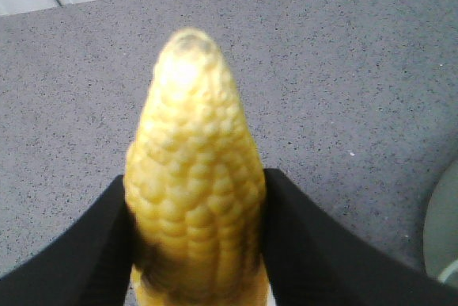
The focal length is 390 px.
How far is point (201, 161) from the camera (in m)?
0.089
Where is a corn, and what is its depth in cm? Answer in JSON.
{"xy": [194, 178], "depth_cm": 8.9}
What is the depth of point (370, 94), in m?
0.445
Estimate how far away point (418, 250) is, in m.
0.357
